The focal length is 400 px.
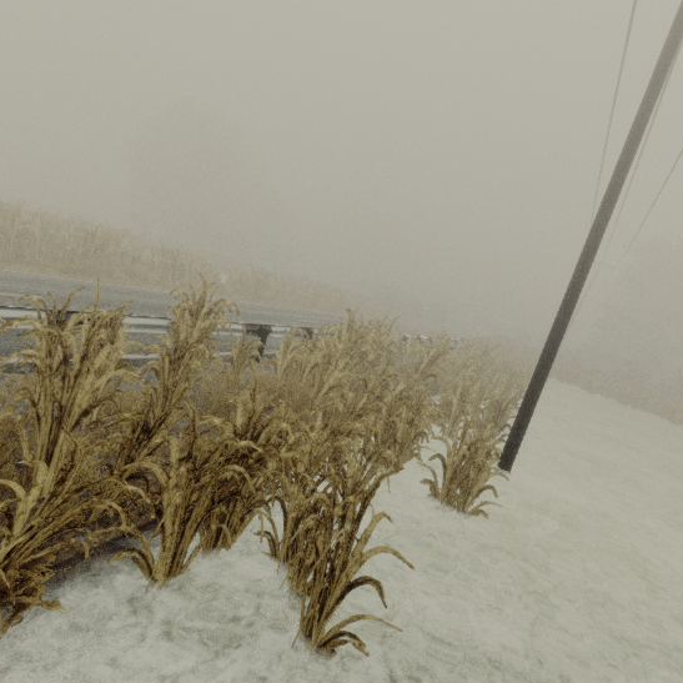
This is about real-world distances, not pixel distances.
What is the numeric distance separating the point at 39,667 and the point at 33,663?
2.0 inches

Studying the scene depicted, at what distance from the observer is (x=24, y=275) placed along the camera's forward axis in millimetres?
11549

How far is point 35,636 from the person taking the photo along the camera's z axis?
2972 millimetres

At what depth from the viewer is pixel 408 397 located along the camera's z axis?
7225 millimetres

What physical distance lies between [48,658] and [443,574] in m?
4.02

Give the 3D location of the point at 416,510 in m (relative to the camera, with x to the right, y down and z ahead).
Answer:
(1.22, 2.71, 6.38)

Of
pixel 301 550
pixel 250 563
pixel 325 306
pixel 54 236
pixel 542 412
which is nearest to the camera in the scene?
pixel 301 550

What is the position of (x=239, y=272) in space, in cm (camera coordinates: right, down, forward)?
(-606, -410, 2422)

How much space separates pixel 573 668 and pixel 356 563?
311 cm

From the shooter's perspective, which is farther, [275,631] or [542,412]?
[542,412]

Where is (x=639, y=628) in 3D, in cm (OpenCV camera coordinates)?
(393, 377, 506)

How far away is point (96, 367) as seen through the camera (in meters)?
3.56

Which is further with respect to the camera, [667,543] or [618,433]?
[618,433]

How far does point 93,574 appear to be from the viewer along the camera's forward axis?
135 inches

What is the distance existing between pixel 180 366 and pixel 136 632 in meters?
2.61

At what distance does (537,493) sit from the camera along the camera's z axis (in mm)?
8647

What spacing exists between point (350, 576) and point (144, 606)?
184cm

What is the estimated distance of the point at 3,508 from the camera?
259 centimetres

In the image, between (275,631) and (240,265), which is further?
(240,265)

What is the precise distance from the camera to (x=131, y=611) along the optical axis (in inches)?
135

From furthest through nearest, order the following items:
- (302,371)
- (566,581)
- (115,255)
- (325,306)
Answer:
(325,306) → (115,255) → (302,371) → (566,581)
